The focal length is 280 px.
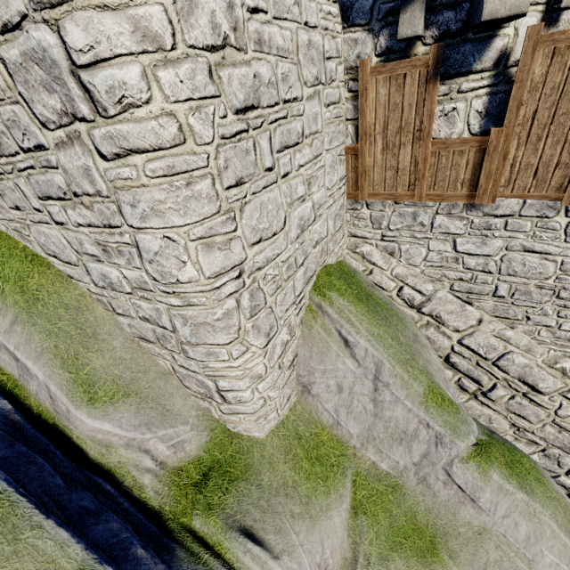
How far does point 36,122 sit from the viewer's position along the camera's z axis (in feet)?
8.05

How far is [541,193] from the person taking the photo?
4.31m

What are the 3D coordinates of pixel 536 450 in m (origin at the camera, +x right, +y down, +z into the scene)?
(5.75, 3.77, 6.51)

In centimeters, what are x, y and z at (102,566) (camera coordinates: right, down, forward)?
(-173, 268, 271)

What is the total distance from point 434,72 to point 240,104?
3235 millimetres

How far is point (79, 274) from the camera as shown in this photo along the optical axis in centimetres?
393

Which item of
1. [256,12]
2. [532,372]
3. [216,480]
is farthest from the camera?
[532,372]

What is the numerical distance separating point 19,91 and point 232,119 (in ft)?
5.61

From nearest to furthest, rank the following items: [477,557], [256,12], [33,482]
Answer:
[256,12]
[33,482]
[477,557]

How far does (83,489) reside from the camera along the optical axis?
3377mm

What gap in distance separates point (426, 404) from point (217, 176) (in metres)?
4.53

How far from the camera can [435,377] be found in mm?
5051

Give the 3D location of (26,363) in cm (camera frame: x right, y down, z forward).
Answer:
(-348, 106, 384)

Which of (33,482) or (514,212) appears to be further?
(514,212)

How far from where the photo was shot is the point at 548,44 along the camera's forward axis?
349cm

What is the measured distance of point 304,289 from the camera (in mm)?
4680

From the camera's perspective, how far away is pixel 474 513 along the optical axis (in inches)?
177

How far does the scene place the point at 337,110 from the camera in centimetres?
467

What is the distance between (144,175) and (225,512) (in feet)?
14.0

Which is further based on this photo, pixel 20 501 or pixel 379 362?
pixel 379 362

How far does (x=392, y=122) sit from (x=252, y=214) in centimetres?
328

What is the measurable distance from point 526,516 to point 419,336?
304cm

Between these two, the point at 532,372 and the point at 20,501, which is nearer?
the point at 20,501
